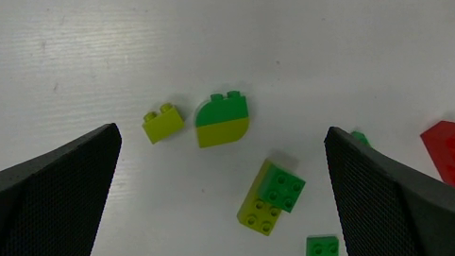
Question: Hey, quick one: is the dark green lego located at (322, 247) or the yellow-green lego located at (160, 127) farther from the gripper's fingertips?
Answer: The dark green lego.

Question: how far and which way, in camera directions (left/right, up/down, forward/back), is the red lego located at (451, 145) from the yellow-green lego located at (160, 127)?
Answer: Right by 27cm, down by 2cm, forward by 4cm.

